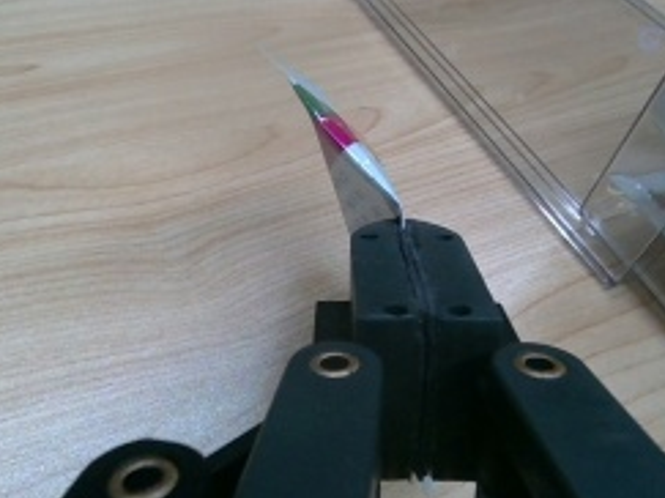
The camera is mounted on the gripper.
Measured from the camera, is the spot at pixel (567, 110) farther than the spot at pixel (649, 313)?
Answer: Yep.
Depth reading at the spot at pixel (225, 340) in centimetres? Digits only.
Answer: 16.2
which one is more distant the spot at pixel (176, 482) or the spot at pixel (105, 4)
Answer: spot at pixel (105, 4)
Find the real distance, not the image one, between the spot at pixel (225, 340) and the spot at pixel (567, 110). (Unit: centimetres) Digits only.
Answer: 17.1
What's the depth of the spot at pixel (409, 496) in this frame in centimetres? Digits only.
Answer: 14.2
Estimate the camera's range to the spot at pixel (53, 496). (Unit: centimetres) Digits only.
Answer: 13.3
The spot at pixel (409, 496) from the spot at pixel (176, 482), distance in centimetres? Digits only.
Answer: 9.9
